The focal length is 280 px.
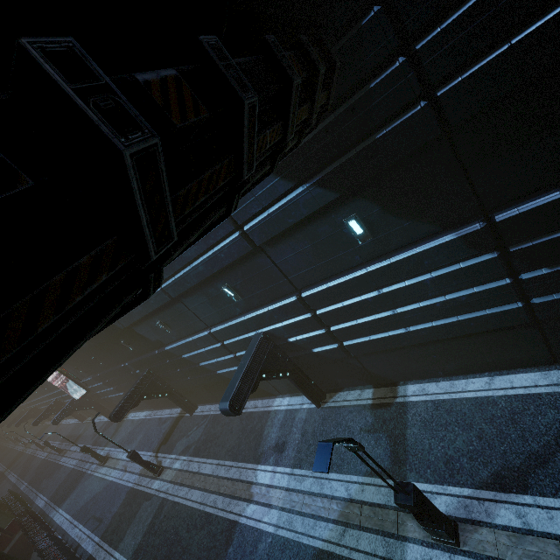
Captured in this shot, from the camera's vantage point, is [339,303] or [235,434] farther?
[235,434]

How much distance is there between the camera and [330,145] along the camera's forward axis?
22.1ft

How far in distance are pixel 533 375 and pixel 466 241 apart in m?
5.63

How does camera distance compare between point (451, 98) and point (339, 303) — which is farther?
point (339, 303)

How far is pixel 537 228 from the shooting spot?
6.39 m

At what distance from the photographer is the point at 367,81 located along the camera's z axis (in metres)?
5.91

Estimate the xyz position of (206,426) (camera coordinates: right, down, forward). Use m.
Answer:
(-5.00, 9.90, 18.92)

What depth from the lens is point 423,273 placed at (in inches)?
325

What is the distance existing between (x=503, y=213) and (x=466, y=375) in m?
6.58

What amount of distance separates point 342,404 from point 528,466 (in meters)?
6.68

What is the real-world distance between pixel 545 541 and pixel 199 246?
12318mm

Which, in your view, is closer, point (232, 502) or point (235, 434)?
point (232, 502)

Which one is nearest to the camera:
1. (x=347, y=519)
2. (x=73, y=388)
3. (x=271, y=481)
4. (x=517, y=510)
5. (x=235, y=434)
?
(x=517, y=510)

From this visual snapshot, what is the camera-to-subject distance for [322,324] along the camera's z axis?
36.0 ft

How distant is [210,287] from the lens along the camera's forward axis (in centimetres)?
1208

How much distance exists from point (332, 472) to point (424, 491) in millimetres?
3514

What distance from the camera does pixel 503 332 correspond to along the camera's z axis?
28.5 ft

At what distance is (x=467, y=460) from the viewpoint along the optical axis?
8.48m

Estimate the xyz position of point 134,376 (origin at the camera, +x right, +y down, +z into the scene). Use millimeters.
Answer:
(-11479, 7618, 22062)

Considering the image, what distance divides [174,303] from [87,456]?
27.2 m

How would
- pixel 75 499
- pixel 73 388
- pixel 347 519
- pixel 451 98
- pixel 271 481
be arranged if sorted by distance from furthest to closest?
pixel 73 388, pixel 75 499, pixel 271 481, pixel 347 519, pixel 451 98

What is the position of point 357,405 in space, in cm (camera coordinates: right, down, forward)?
(344, 557, 1243)

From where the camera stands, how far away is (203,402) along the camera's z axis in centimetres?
2114
